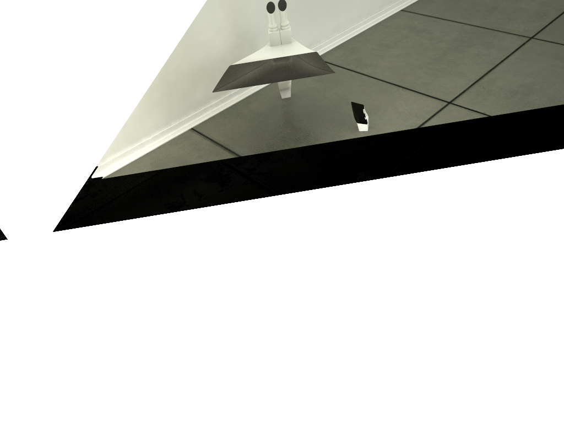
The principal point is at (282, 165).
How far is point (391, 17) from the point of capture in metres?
2.19

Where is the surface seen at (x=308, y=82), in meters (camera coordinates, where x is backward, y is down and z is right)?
(-1.81, -0.31, 0.10)

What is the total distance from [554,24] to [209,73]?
4.57 ft

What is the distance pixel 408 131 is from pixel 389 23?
698mm

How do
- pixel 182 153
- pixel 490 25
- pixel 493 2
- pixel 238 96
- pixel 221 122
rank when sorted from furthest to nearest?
1. pixel 493 2
2. pixel 490 25
3. pixel 238 96
4. pixel 221 122
5. pixel 182 153

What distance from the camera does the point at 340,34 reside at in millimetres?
2048

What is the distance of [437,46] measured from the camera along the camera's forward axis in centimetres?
191

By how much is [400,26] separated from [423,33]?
0.12 m

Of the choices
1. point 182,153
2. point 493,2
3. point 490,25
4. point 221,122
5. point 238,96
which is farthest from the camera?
point 493,2

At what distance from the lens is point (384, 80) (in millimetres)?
1751

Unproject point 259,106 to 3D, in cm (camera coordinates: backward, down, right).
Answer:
(-171, -21, -8)

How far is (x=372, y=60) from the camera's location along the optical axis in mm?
1887

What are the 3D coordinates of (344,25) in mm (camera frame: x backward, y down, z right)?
(-2054, -591, 264)

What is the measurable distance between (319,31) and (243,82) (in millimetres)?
573

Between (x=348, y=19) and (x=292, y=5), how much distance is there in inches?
14.1

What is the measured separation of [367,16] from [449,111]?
782 millimetres

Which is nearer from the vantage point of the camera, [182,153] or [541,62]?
[182,153]

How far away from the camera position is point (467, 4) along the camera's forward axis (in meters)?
2.21

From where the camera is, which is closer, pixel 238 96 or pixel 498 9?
pixel 238 96

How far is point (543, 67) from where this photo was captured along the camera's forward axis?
1.69m

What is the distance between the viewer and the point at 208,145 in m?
1.56

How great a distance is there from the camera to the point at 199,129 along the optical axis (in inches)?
64.5

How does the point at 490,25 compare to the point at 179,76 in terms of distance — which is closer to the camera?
the point at 179,76
